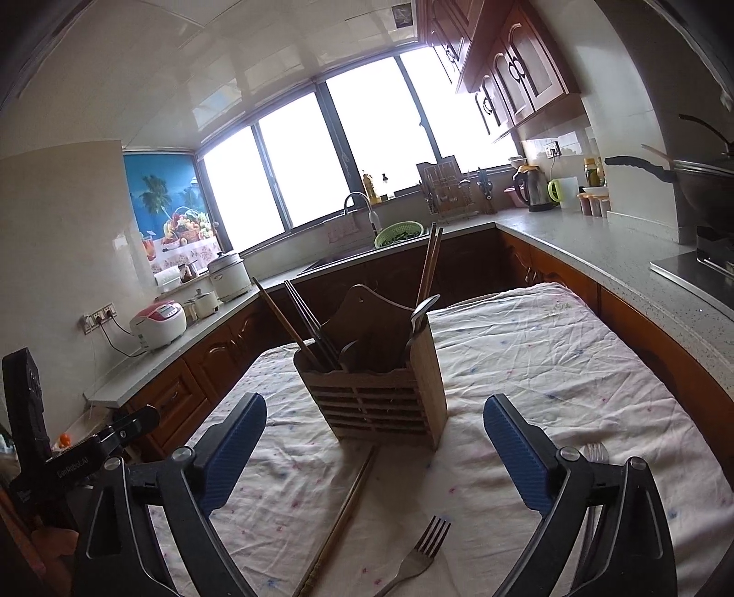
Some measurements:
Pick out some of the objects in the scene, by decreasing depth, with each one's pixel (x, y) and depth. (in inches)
- green plastic basket: [388, 236], 68.7 in
- white rice cooker: [230, 278], 67.3 in
- electric kettle: [531, 184], 46.9 in
- white rice cooker: [157, 325], 42.5 in
- wooden utensil holder: [407, 405], 10.9 in

